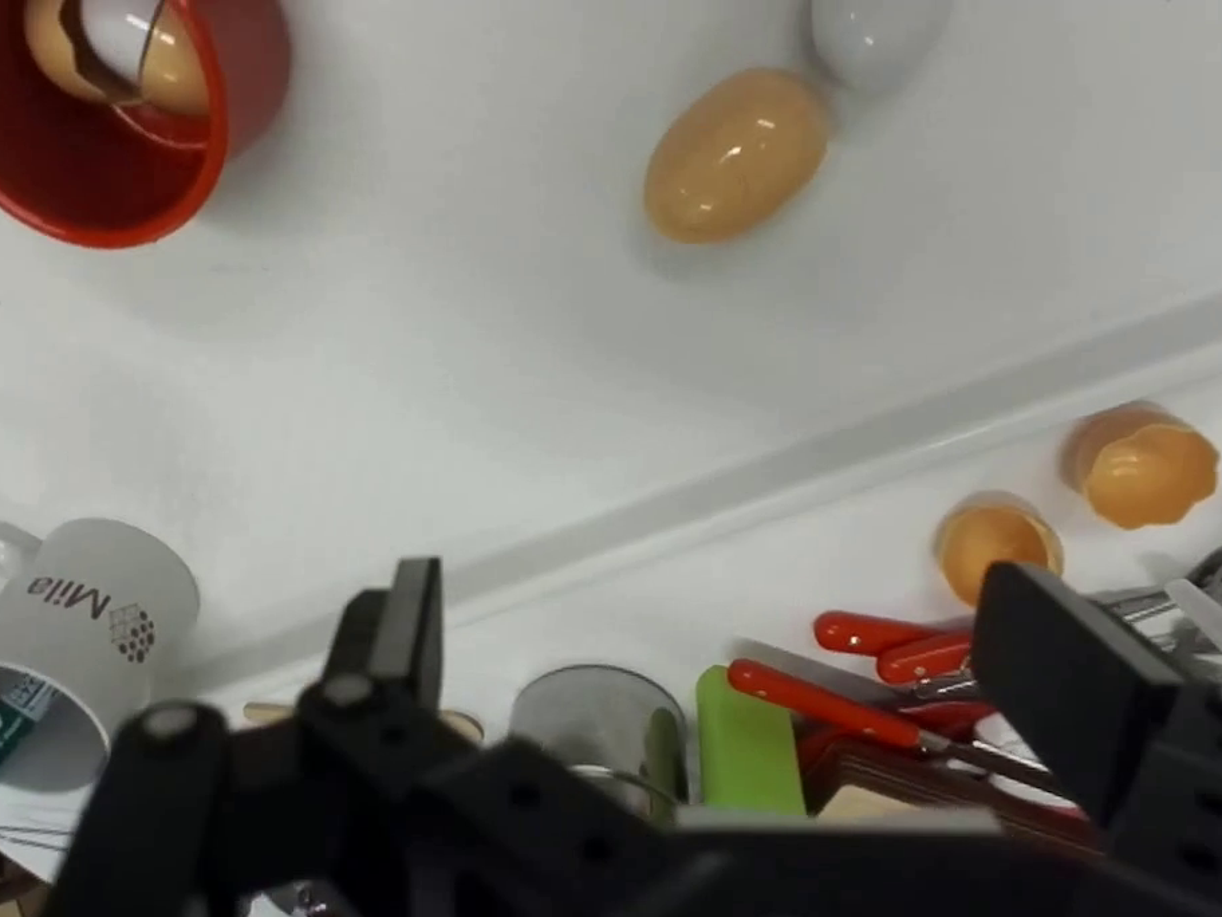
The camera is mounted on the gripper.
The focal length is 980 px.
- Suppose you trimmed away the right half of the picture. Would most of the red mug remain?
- yes
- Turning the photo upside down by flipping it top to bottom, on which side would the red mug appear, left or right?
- left
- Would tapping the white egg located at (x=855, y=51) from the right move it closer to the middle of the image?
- yes
